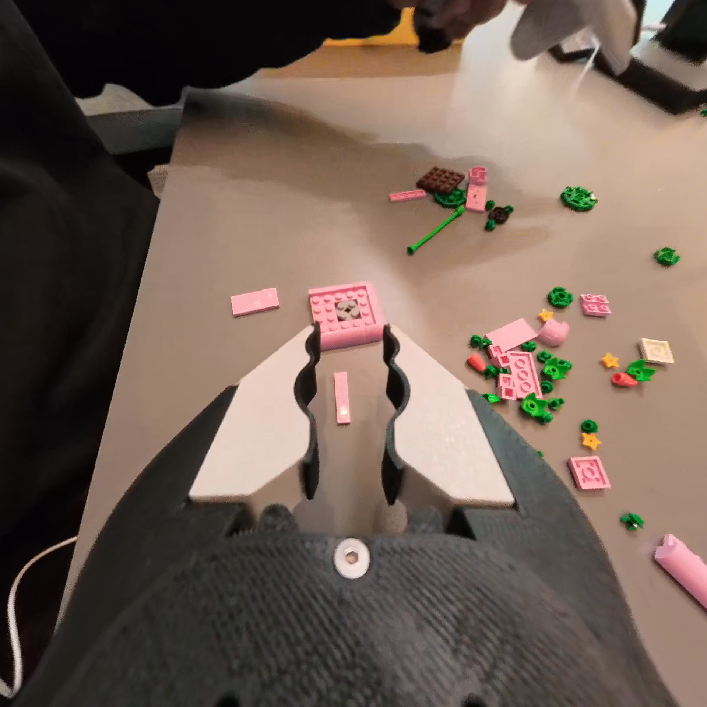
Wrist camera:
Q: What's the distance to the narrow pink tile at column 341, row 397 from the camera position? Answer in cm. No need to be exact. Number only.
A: 18
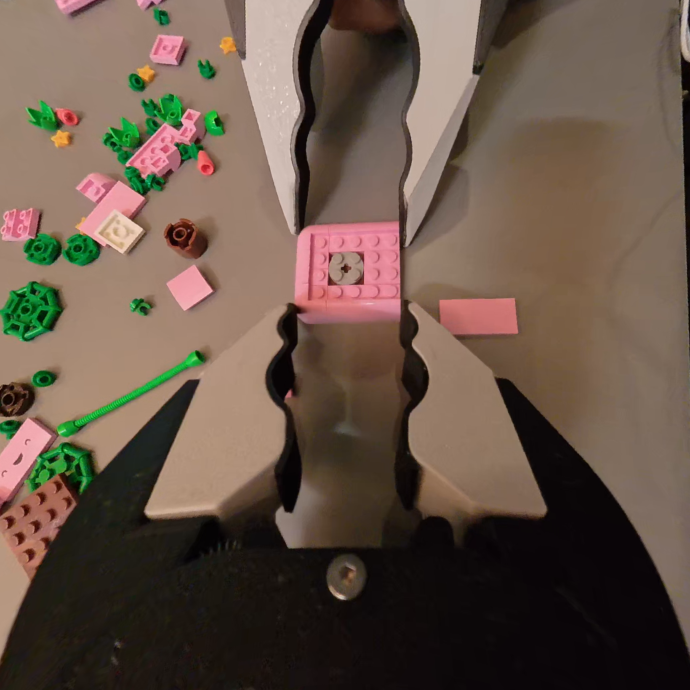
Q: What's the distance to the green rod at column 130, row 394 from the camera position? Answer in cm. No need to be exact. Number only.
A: 15
